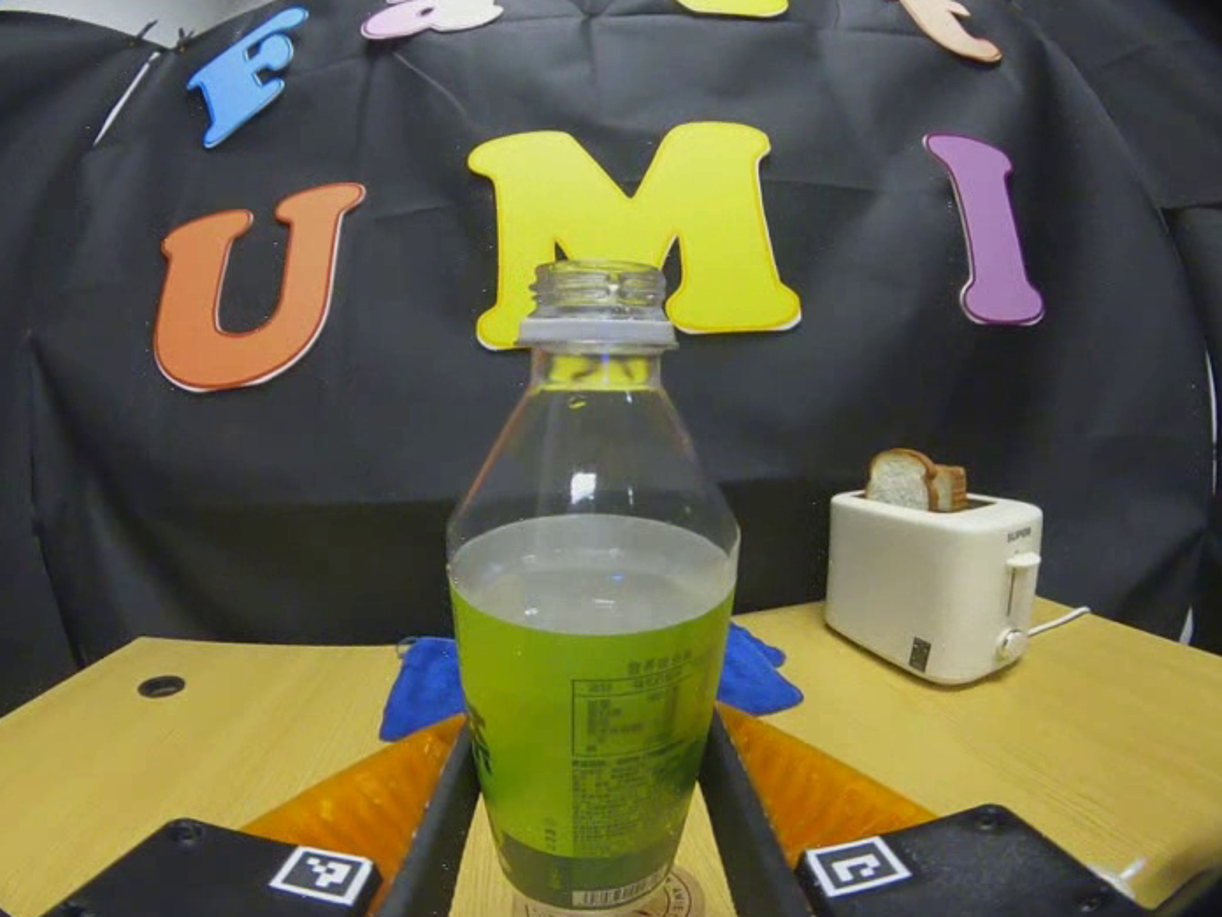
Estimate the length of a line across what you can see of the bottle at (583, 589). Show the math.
True size ≈ 5.3 cm
Endpoints: (452, 589), (733, 589)
Size in the image = 733 - 452 = 281 px
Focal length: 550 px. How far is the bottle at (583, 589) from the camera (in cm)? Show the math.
Distance from the camera = focal length × true size / size in the image = 550 × 5.3 / 281 = 10.4 cm
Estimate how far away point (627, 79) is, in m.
0.49
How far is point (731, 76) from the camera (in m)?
0.49
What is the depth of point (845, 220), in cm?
50.8
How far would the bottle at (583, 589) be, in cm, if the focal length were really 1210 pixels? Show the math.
Distance from the camera = focal length × true size / size in the image = 1210 × 5.3 / 281 = 22.8 cm
